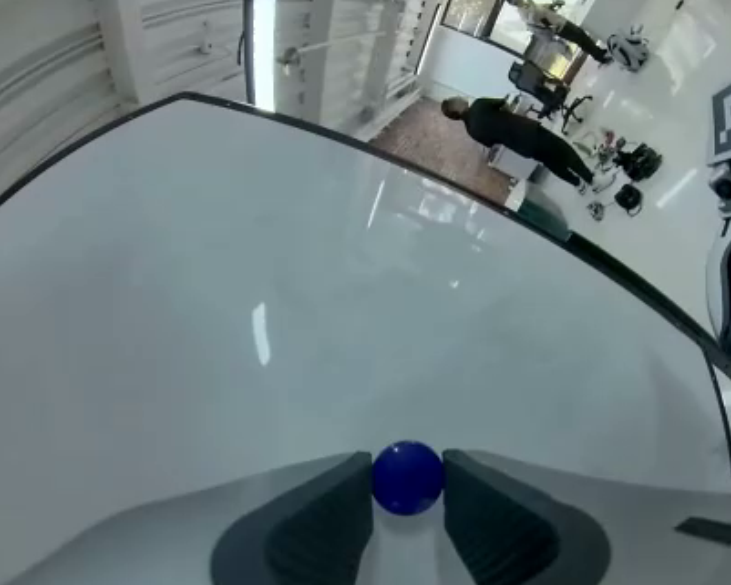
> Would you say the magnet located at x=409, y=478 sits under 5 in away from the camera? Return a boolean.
true
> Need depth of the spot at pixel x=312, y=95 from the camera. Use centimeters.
It's 284.1 cm away.
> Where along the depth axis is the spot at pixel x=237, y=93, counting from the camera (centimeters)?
Somewhere near 179.6 cm.
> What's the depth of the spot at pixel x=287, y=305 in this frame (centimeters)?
I'd estimate 17.3 cm.
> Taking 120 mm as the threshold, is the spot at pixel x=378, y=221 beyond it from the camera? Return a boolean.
true
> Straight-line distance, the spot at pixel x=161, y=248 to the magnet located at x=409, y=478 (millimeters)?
About 215 mm.
